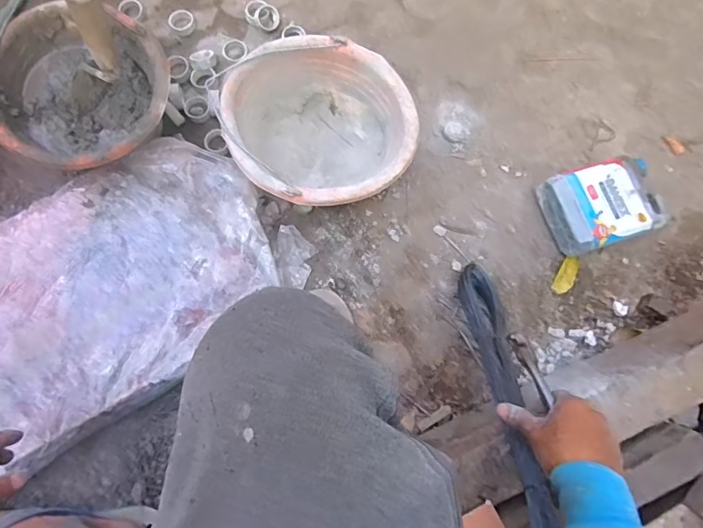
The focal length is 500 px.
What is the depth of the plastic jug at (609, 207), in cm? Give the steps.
Edges: (551, 236), (659, 199)
Real size ≈ 17.8 cm
Size in pixels = √((659 − 551)² + (236 − 199)²) = 114 px
Depth = focal length × real size / size in pixels = 500 × 17.8 / 114 = 78.1 cm
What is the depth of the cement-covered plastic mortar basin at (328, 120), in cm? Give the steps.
Edges: (217, 118), (418, 118)
Real size ≈ 29.7 cm
Size in pixels = 418 − 217 = 201 px
Depth = focal length × real size / size in pixels = 500 × 29.7 / 201 = 73.9 cm
